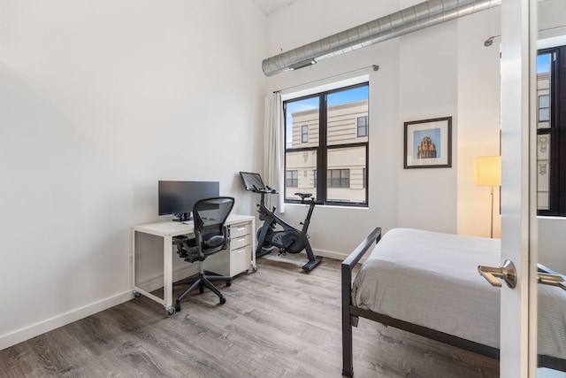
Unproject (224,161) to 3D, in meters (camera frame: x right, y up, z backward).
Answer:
(-0.88, 0.41, -3.53)

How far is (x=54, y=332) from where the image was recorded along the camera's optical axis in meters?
1.91

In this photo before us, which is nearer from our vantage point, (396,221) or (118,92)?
(118,92)

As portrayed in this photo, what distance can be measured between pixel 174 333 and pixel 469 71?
404 cm

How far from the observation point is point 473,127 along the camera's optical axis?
2740 millimetres

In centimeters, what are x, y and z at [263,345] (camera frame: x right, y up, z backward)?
(-14, -116, -174)

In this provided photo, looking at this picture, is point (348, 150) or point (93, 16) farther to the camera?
point (348, 150)

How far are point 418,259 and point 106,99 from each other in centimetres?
299

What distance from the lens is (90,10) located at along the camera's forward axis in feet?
7.05

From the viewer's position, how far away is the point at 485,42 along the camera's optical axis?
8.70ft

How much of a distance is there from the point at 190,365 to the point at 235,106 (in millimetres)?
3285

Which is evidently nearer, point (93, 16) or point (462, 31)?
point (93, 16)

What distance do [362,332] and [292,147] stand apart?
10.6 ft

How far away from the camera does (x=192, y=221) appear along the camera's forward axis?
2744 mm

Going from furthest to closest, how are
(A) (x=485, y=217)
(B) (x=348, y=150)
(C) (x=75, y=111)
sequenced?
(B) (x=348, y=150) > (A) (x=485, y=217) > (C) (x=75, y=111)

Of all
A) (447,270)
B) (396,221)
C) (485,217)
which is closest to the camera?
(447,270)

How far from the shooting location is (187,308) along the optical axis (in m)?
2.27

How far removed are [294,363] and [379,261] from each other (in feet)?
2.92

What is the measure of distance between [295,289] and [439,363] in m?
1.40

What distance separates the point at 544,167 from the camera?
2.11ft

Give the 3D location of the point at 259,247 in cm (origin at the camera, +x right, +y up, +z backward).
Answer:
(-36, -90, -361)

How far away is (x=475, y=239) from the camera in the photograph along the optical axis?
210cm

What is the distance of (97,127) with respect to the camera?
221 cm
